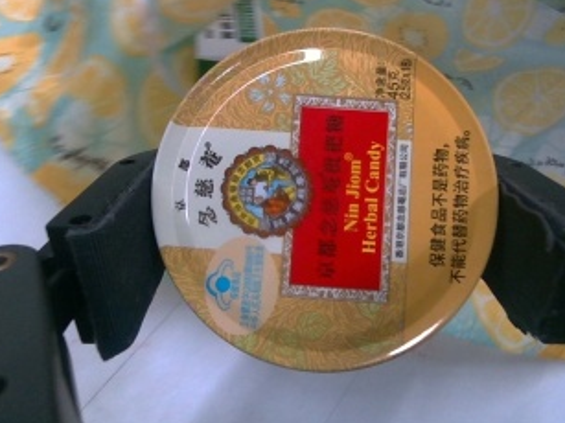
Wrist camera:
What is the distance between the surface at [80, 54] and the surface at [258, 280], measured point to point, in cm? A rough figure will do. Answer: roughly 24 centimetres
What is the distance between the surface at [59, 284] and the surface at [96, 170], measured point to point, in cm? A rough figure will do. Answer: roughly 18 centimetres
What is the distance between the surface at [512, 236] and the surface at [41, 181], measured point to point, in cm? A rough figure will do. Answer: roughly 23 centimetres
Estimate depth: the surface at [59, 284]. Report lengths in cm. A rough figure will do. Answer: roughly 6 centimetres
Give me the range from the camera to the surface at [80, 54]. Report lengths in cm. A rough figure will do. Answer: roughly 25 centimetres
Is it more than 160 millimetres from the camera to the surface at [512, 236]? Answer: no
